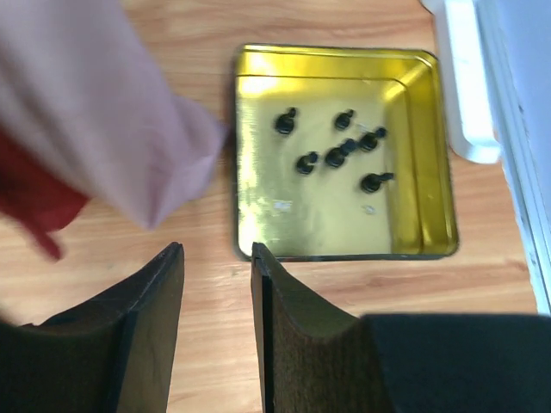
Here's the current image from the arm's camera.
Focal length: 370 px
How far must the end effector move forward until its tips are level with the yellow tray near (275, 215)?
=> 12.0 centimeters
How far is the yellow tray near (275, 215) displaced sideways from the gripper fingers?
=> right 4.3 centimeters
